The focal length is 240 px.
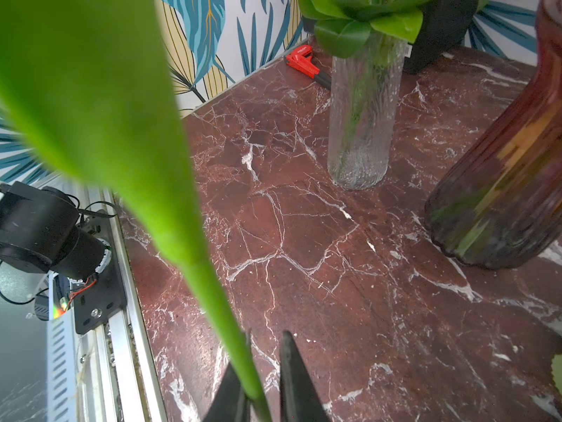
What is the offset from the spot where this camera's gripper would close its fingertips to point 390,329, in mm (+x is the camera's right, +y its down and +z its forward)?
(122, 68, 168)

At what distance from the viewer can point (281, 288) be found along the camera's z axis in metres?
0.303

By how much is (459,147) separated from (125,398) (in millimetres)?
539

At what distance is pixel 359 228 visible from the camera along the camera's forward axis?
0.327 meters

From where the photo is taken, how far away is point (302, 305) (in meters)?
0.290

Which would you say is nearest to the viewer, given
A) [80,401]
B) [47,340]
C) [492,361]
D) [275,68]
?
[492,361]

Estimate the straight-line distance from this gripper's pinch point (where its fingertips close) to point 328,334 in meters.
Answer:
0.200

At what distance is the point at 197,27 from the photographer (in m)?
0.521

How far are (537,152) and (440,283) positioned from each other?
152 millimetres

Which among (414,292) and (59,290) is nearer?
(414,292)

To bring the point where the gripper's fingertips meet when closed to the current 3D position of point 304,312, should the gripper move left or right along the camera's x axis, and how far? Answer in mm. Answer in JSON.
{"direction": "right", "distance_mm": 33}

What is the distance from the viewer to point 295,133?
0.444 m

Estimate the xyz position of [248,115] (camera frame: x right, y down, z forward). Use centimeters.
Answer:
(-7.0, -18.8, 49.7)

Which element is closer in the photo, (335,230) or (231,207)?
(335,230)

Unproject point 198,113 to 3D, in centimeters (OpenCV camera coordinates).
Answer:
(-19.4, -21.2, 53.9)

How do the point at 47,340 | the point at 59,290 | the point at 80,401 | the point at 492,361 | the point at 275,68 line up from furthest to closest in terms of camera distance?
the point at 275,68 > the point at 59,290 > the point at 47,340 > the point at 80,401 > the point at 492,361

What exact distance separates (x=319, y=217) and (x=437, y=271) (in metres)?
0.148

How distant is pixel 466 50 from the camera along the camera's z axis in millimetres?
469

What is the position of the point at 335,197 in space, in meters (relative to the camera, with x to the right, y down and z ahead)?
(0.080, -0.019, 0.358)

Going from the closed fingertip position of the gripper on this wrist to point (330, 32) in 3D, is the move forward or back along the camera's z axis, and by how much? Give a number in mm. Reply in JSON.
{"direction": "forward", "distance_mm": 101}

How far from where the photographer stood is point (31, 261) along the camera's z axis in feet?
0.829

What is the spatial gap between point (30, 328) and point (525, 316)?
622mm

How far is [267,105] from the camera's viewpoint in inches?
19.84

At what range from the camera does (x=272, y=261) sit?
32.4cm

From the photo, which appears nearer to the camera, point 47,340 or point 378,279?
point 378,279

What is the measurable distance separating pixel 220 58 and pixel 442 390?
69.5cm

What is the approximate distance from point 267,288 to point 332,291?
0.263ft
